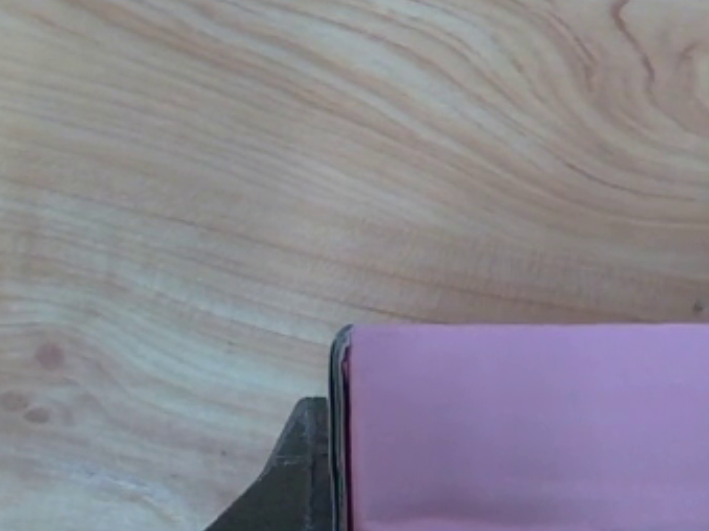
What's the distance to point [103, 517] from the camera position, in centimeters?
16.5
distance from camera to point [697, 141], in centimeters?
17.7
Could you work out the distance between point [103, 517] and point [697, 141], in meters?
0.134
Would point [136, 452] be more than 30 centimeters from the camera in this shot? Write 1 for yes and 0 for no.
0
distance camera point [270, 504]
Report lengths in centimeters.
9.7
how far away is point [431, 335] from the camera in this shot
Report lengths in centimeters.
9.0
